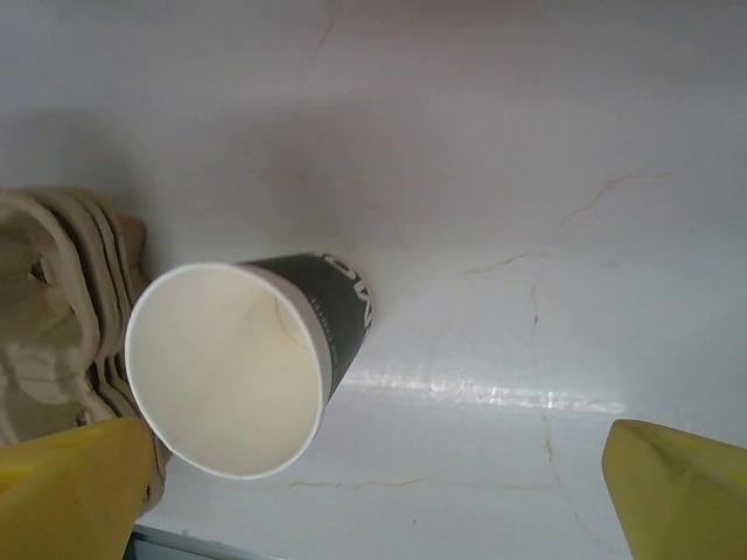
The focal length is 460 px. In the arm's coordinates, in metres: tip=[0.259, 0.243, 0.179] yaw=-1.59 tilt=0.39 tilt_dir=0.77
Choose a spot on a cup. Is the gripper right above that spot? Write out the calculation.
Cup: at (239, 350)
Going straight down, the gripper lands at: (462, 284)
Error right in the picture ≈ -0.109 m
Error up in the picture ≈ -0.033 m
Picture right, in the arm's axes = (cos(yaw), sin(yaw)) = (cos(-1.59), sin(-1.59)) = (-0.019, -1.000)
Picture up, in the arm's axes = (-sin(yaw), cos(yaw)) = (1.000, -0.019)
Move = error right × picture right + error up × picture up = -0.109 × (-0.019, -1.000) + (-0.033) × (1.000, -0.019) = (-0.031, 0.110) m
New position = tip + move = (0.259, 0.243) + (-0.031, 0.110) = (0.228, 0.353) m
Length of the move = √((-0.031)² + 0.110²) = 0.114 m
Lined up (within 0.02 m)? 0.114 ≥ 0.02, so no
